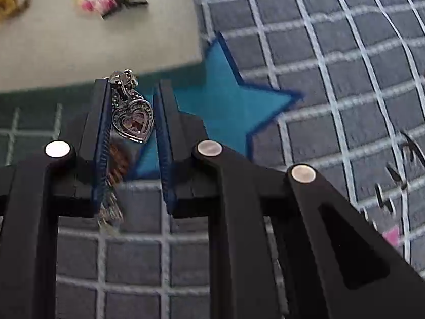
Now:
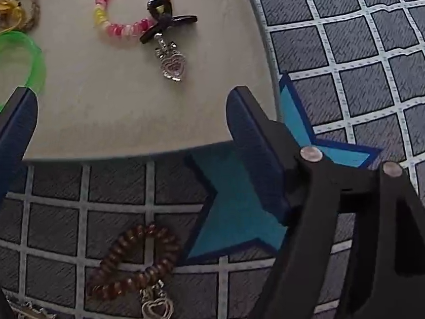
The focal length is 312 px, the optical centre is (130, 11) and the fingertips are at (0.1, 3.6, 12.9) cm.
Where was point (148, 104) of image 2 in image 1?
[109, 61]
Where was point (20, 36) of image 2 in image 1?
[13, 18]
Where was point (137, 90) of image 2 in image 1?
[102, 51]
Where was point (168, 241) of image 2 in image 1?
[121, 158]
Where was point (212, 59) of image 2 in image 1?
[160, 26]
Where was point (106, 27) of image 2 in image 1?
[82, 6]
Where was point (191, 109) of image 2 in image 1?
[141, 63]
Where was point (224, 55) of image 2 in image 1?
[170, 22]
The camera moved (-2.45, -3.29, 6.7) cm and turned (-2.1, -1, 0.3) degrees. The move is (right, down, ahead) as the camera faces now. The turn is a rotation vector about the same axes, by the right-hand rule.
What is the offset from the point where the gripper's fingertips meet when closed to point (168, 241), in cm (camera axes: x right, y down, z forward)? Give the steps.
In image 1: (121, 158)
Lens distortion: too large to triangulate
Depth ≈ 13.9 cm
Right of the camera ≈ 2.2 cm
Down from the camera ≈ 12.9 cm
Offset = (right, down, depth) - fingertips = (2.2, 12.9, 13.9) - (0.1, 3.6, 12.9) = (2.1, 9.3, 1.0) cm
Would closing now pinch that exact spot? no
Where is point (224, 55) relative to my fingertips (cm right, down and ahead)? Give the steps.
In image 1: (170, 22)
Lens distortion: too large to triangulate
Depth ≈ 20.6 cm
Right of the camera ≈ 6.5 cm
Down from the camera ≈ 3.0 cm
Offset = (right, down, depth) - fingertips = (6.5, 3.0, 20.6) - (0.1, 3.6, 12.9) = (6.4, -0.6, 7.7) cm
Would closing now pinch that exact spot? no
